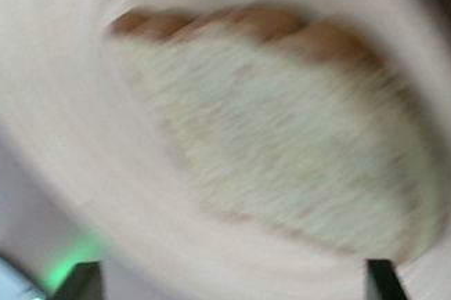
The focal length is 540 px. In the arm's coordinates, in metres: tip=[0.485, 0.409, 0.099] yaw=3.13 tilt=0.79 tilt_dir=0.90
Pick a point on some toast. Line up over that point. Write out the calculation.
Toast: at (280, 136)
Going straight down, the gripper lands at: (322, 152)
Error right in the image ~ -0.019 m
Error up in the image ~ -0.003 m
Image right, in the arm's axes = (cos(yaw), sin(yaw)) = (cos(3.13), sin(3.13)) = (-1.000, 0.012)
Image up, in the arm's axes = (-sin(yaw), cos(yaw)) = (-0.012, -1.000)
Move = error right * image right + error up * image up = -0.019 * (-1.000, 0.012) + (-0.003) * (-0.012, -1.000) = (0.019, 0.003) m
Target = tip + move = (0.485, 0.409) + (0.019, 0.003) = (0.504, 0.412) m
Distance to move = sqrt(0.019**2 + 0.003**2) = 0.019 m
Lined up before moving (within 0.02 m)? 0.019 < 0.02, so yes
